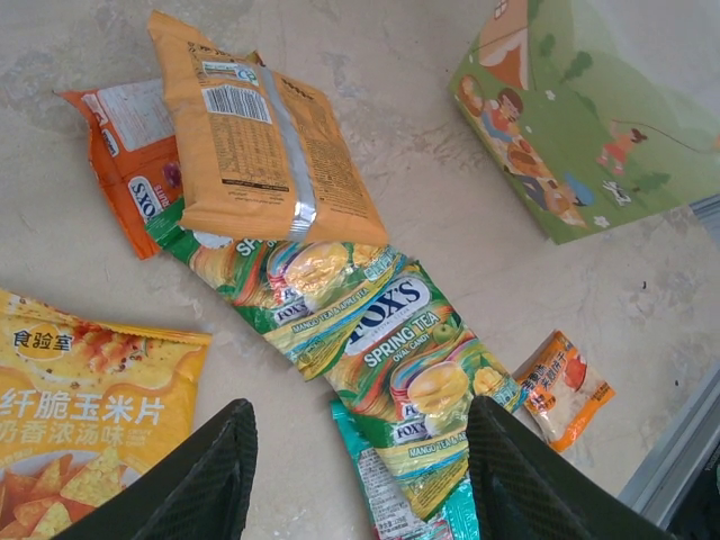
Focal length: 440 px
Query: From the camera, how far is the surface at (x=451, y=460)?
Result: ~309 millimetres
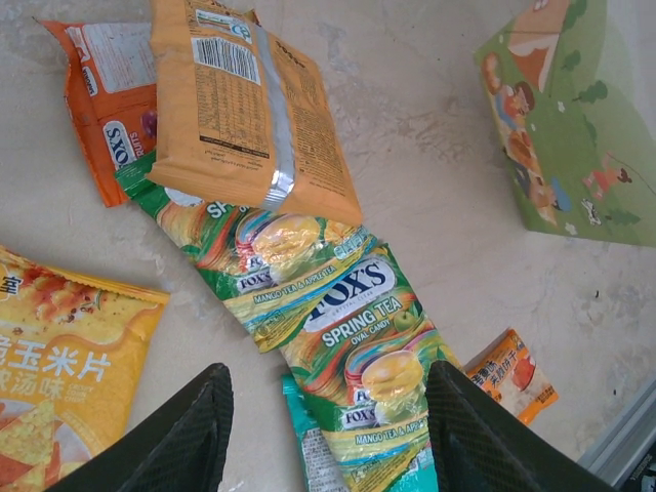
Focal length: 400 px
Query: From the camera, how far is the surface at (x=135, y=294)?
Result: ~261 millimetres
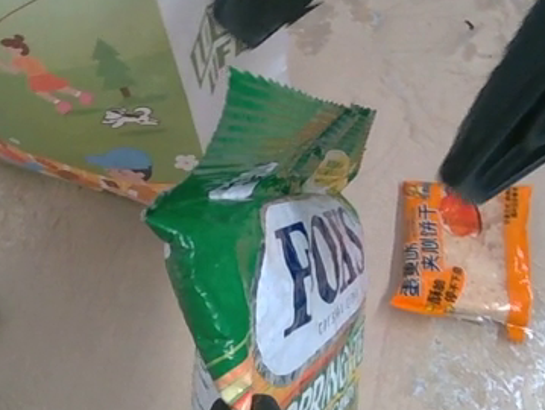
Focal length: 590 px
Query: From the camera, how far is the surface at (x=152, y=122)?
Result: ~292 millimetres
